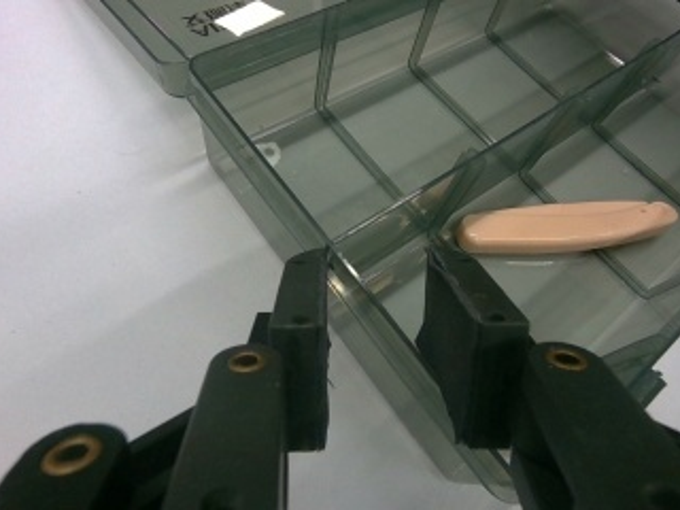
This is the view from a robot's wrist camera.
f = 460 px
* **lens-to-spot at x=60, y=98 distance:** 160 millimetres
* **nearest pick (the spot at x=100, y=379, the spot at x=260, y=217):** the spot at x=100, y=379
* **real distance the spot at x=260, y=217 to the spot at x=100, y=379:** 64 millimetres
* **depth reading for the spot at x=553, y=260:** 160 millimetres
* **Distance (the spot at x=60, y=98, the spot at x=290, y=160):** 83 millimetres
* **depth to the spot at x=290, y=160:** 161 millimetres
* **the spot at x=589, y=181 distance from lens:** 179 millimetres
